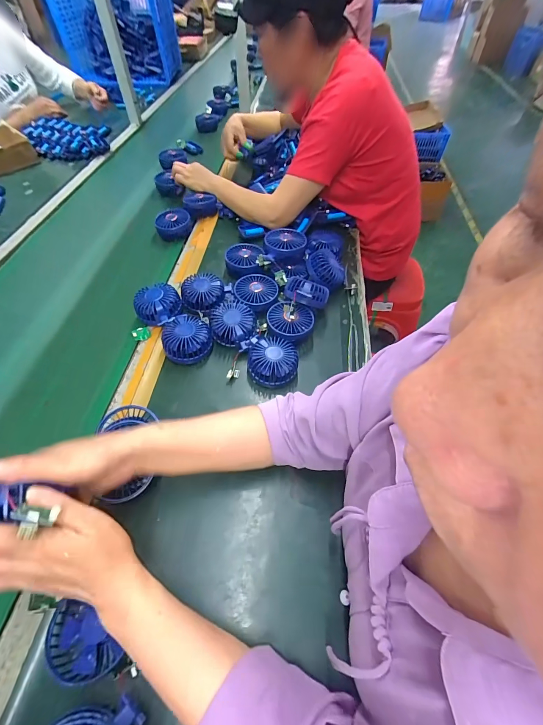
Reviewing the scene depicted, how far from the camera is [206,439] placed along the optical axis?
0.372 m

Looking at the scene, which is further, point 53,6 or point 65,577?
point 53,6

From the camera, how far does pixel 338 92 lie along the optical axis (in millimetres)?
612

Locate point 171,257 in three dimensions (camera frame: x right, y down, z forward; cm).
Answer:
(-25.4, -26.6, 80.9)

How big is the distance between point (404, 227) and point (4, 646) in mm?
1034

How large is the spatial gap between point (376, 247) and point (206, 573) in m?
0.832

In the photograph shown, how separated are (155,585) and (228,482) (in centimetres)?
16.3

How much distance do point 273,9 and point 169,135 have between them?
2.465 feet

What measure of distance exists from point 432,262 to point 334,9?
134.6 cm

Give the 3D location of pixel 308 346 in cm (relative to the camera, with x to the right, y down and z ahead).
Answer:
(7.2, -3.1, 61.2)

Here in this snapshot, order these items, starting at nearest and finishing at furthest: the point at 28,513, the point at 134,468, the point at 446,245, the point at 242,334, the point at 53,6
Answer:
the point at 28,513, the point at 134,468, the point at 242,334, the point at 53,6, the point at 446,245

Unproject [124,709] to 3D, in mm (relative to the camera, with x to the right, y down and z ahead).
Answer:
(-135, 319, 292)

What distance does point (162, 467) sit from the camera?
35.6 cm

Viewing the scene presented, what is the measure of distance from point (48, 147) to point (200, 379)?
1.031m

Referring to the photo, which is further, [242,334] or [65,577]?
[242,334]

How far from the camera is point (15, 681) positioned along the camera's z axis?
1.050 ft

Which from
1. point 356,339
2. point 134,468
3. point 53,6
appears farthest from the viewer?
point 53,6

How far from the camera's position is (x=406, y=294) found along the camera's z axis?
1.020 m

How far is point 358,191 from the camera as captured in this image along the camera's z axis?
76.3 cm

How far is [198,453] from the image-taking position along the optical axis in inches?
14.36

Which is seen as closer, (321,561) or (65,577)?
(65,577)

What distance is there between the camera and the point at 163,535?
401 mm

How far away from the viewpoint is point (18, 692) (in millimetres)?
315
